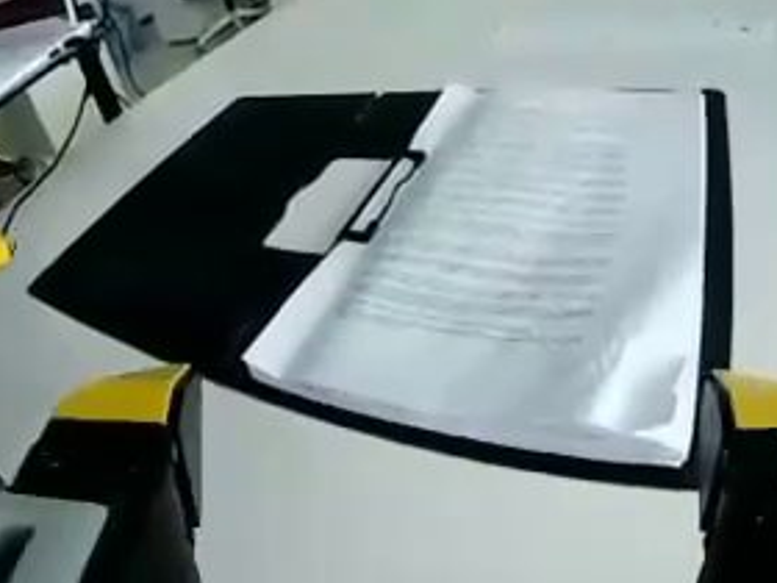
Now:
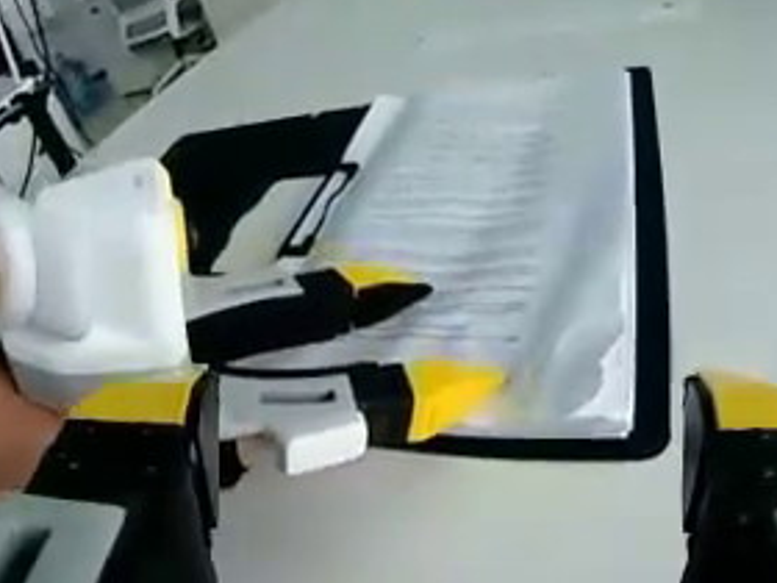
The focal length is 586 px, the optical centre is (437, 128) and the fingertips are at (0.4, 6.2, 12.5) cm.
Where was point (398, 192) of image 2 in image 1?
[465, 187]
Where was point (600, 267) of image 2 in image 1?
[667, 286]
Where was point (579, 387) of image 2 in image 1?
[642, 406]
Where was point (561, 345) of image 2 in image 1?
[627, 362]
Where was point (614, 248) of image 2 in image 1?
[682, 269]
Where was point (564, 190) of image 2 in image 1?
[634, 204]
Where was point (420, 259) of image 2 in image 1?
[485, 258]
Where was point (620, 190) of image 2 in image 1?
[690, 211]
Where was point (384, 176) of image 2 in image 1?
[451, 168]
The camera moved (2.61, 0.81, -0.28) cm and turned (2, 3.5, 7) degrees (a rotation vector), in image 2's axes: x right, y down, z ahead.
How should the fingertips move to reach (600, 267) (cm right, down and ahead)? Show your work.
Same point in image 1: (667, 286)
Lens distortion: too large to triangulate
Estimated depth ≈ 26.0 cm
Right of the camera ≈ 7.6 cm
Down from the camera ≈ 6.5 cm
Offset = (right, down, depth) - fingertips = (7.6, 6.5, 26.0) - (0.4, 6.2, 12.5) = (7.2, 0.3, 13.5) cm
Between the fingers? no
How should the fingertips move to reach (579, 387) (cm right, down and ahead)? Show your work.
Same point in image 1: (642, 406)
Lens distortion: too large to triangulate
Estimated depth ≈ 20.7 cm
Right of the camera ≈ 5.5 cm
Down from the camera ≈ 10.1 cm
Offset = (right, down, depth) - fingertips = (5.5, 10.1, 20.7) - (0.4, 6.2, 12.5) = (5.1, 3.9, 8.2) cm
Between the fingers? no
